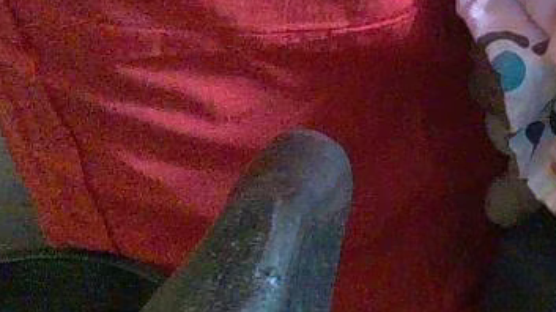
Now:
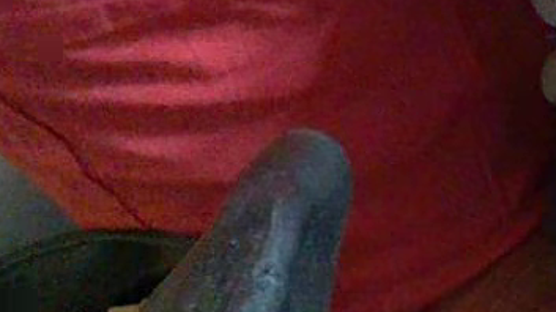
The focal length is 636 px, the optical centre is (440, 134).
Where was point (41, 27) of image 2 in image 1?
[107, 43]
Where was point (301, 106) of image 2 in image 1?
hidden
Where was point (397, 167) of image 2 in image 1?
[349, 246]
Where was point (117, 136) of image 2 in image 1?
[127, 152]
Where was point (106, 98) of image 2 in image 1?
[131, 115]
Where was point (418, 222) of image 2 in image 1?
[358, 307]
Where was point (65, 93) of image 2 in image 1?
[101, 103]
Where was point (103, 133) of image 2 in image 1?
[116, 147]
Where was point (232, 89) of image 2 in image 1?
[231, 133]
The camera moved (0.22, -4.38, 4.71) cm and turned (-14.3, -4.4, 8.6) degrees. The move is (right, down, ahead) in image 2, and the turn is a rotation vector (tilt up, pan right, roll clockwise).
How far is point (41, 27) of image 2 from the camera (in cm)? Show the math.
Match in image 1: (107, 43)
Lens distortion: small
Corrected for the turn = (107, 43) rotated by (14.3, 4.4, -8.6) degrees = (128, -71)
Parallax in y = -71 - 27 = -98 px
Pixels from centre = -71 - 134 = -205 px
Depth = (focal length · move down - pixels from centre · move ahead) / parallax = (636 · (-4.38) - (-205) · 4.71) / (-98) = (-2785.68 - (-965.55)) / (-98) = -1820.13 / (-98) = 18.6 cm
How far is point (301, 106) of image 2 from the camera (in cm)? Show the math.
Match in image 1: hidden, so can't triangulate
Depth ≈ 28.3 cm
